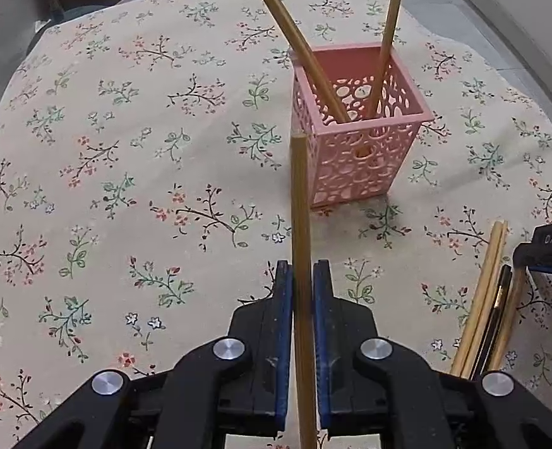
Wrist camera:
- Euclidean distance the surface at x=160, y=81 to the surface at x=496, y=264: 348 mm
- Euclidean distance the surface at x=27, y=396 to the surface at x=525, y=305: 392 mm
- Euclidean distance the surface at x=336, y=155 to the surface at x=286, y=171: 83 mm
- range to the surface at x=496, y=264: 278 mm
- the surface at x=27, y=396 depth value: 225 mm
